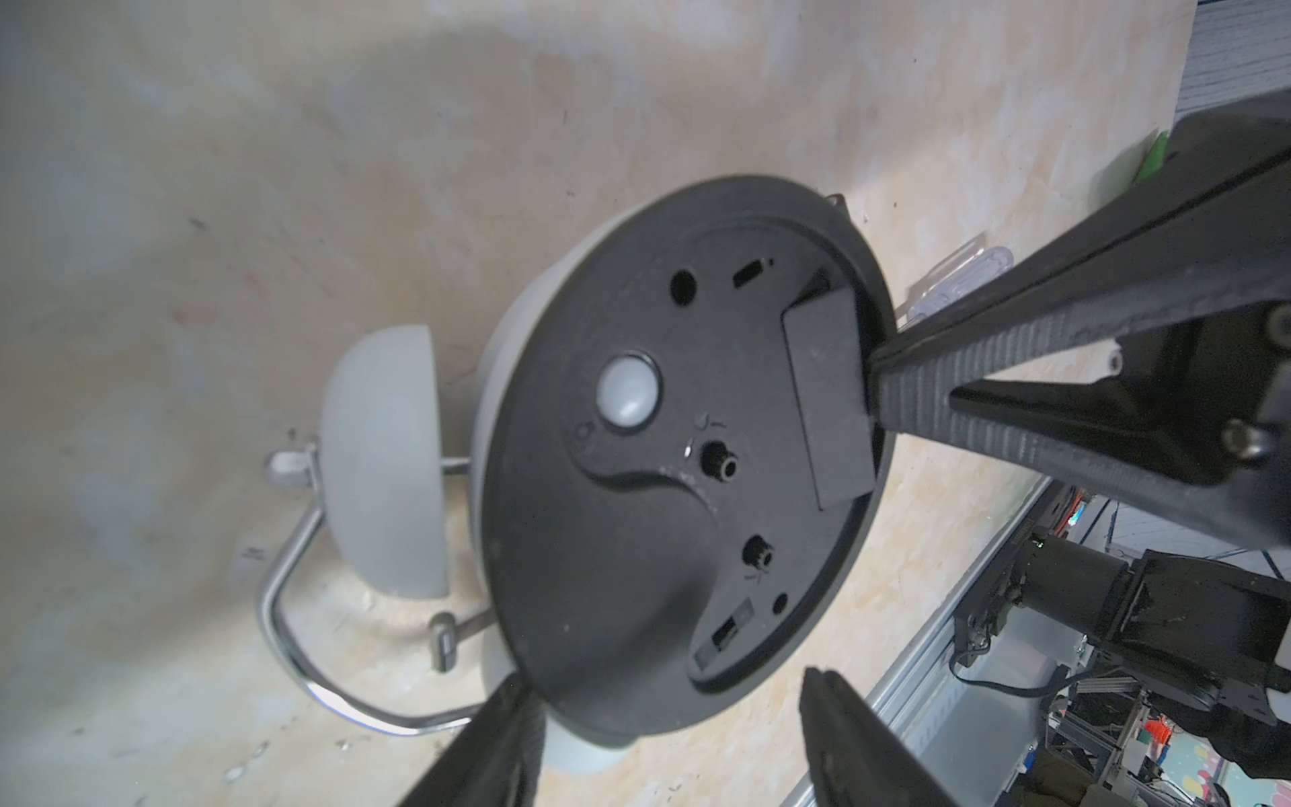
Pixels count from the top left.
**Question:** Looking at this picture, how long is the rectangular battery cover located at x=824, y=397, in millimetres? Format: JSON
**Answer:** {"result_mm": 49}

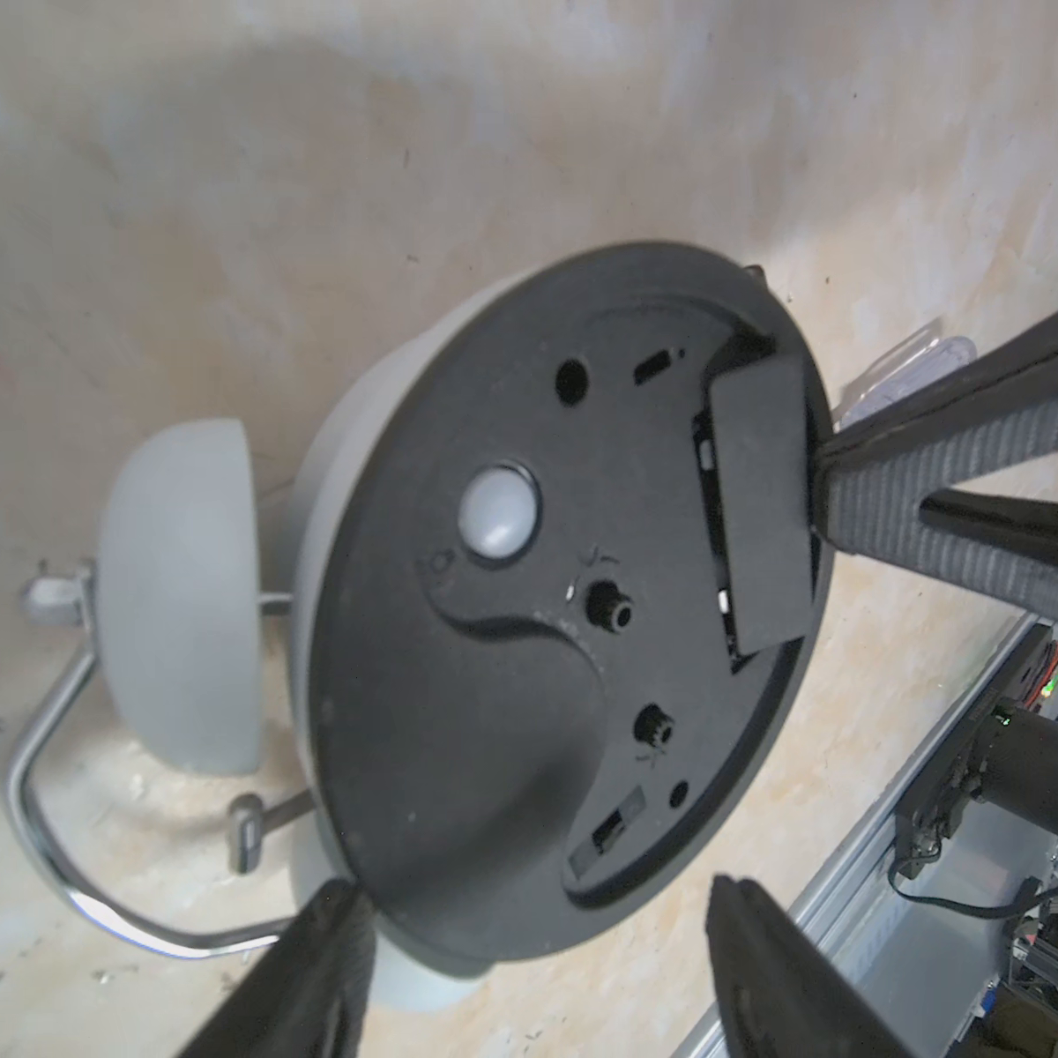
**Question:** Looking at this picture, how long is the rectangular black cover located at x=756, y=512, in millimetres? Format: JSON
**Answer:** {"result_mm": 52}

